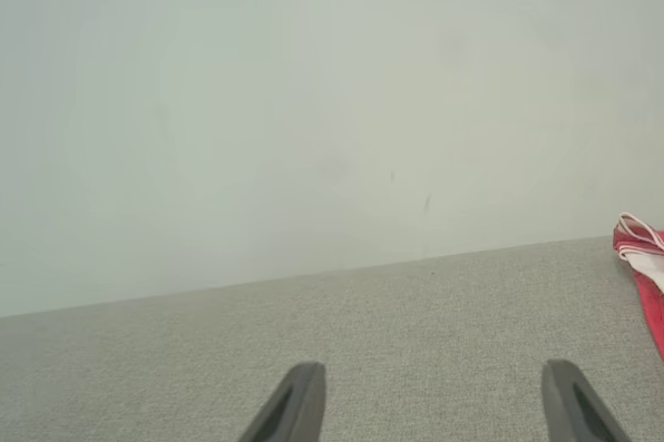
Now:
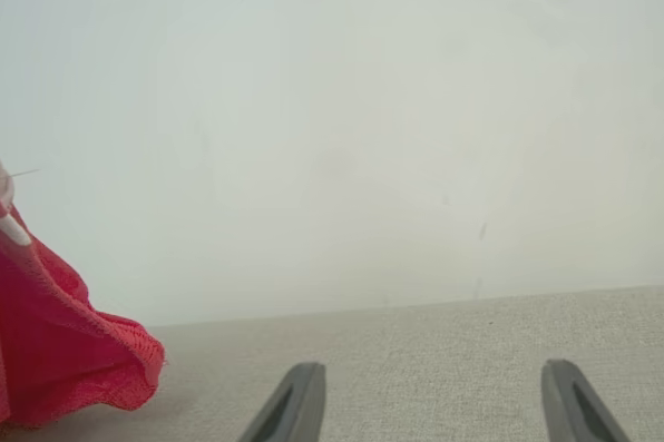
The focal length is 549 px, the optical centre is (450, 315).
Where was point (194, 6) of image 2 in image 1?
[151, 3]
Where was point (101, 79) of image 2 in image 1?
[64, 73]
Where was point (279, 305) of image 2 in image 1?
[243, 280]
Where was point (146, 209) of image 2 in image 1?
[112, 195]
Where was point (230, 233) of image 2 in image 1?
[193, 214]
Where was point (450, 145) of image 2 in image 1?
[393, 125]
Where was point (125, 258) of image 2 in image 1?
[93, 243]
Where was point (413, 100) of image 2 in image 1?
[358, 86]
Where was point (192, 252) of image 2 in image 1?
[158, 234]
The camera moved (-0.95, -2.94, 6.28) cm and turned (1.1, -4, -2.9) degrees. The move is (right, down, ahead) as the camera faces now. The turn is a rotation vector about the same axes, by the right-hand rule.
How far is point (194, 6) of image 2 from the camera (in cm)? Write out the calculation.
In image 1: (151, 3)
Lens distortion: too large to triangulate
Depth ~ 47.2 cm
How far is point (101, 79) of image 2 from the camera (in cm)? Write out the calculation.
In image 1: (64, 73)
Lens distortion: too large to triangulate
Depth ~ 51.3 cm
